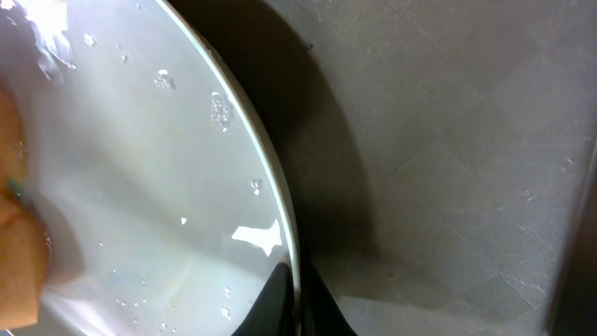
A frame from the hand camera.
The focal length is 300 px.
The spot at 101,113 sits 0.100 meters from the camera.
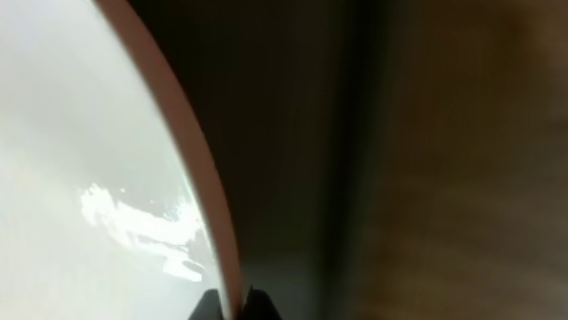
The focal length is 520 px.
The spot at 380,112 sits 0.152 meters from the camera.
